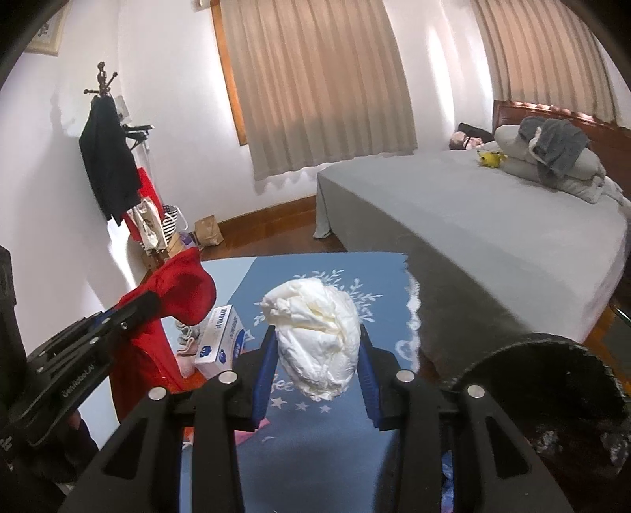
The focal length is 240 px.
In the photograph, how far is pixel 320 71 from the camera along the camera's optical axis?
162.4cm

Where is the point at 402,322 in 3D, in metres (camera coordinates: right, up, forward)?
(0.123, -0.076, 0.328)

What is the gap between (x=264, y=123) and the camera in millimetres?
1763

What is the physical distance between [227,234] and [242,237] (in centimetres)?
19.5

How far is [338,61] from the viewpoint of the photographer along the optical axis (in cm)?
159.4

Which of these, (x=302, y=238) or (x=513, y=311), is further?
(x=302, y=238)

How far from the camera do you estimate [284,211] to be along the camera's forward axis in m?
2.25

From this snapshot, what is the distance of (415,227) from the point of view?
2.290 ft

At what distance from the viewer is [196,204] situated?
202.7 cm

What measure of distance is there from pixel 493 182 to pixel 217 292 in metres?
1.29

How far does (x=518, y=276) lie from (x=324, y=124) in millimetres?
2005

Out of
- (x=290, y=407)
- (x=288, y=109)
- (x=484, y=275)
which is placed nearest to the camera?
(x=290, y=407)

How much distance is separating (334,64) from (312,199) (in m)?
1.36

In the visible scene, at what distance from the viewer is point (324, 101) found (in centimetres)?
177.8

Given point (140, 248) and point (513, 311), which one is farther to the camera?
point (140, 248)

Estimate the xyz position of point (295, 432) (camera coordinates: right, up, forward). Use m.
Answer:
(-0.022, -0.175, 0.217)

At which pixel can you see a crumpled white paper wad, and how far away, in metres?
[316, 336], 0.104 metres

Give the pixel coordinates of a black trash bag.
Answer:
(552, 379)

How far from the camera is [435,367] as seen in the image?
2.240 feet
